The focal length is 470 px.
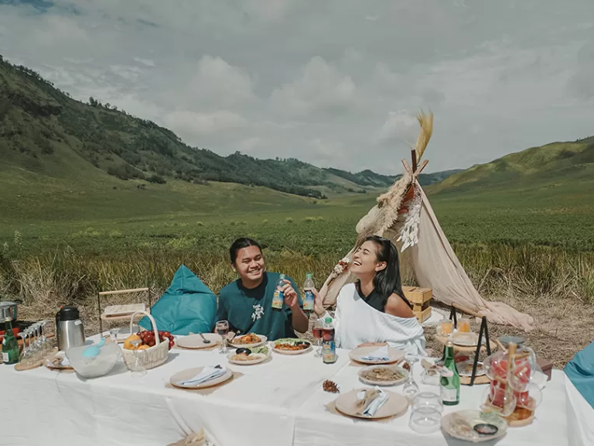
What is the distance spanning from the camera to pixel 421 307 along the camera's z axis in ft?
20.3

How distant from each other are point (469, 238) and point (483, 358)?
91.2ft

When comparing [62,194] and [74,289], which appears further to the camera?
[62,194]

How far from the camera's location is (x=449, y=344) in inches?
90.6

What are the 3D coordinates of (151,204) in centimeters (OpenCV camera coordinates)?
(-2444, -318, 8047)

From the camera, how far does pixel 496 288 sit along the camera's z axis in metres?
8.33

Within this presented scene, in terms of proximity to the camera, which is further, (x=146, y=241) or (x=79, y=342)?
(x=146, y=241)

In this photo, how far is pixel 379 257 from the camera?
145 inches

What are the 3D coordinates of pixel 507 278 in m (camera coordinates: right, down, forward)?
(3.92, 1.03, 8.49)

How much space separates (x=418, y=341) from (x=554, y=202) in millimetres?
62944

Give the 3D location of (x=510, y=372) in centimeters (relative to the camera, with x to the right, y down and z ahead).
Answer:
(93, 66, 200)

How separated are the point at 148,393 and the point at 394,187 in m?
4.46

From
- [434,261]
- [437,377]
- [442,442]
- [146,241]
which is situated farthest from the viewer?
[146,241]

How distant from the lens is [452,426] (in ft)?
6.55

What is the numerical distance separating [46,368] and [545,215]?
49194 mm

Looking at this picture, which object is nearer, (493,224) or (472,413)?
(472,413)

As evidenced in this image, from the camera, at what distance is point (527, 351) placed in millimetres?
2076

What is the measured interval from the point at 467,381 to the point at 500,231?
114 feet

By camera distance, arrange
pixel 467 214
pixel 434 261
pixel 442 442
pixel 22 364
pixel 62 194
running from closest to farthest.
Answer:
pixel 442 442, pixel 22 364, pixel 434 261, pixel 467 214, pixel 62 194

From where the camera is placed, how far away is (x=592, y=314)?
7106 millimetres

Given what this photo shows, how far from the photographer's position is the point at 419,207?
6.19m

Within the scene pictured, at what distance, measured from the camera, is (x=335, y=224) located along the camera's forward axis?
52898mm

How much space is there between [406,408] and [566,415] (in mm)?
721
